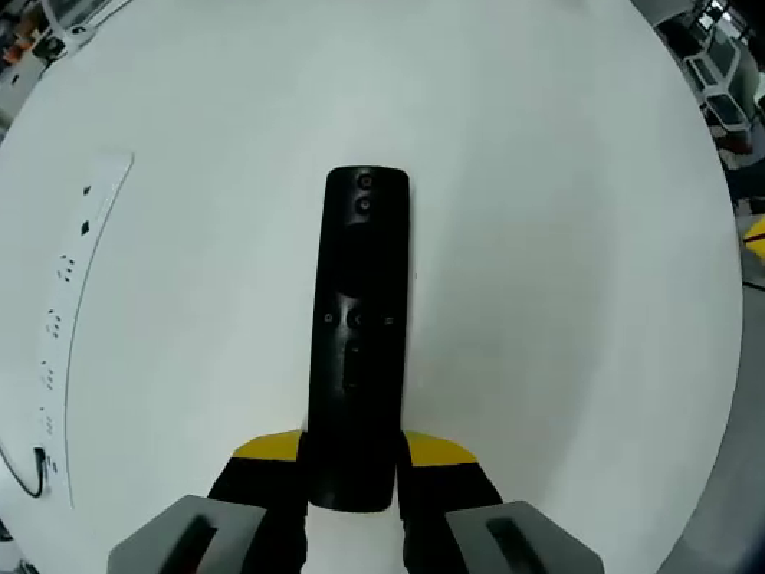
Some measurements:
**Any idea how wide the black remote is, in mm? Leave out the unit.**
34

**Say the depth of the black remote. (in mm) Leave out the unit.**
109

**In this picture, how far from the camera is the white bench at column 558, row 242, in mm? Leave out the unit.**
137

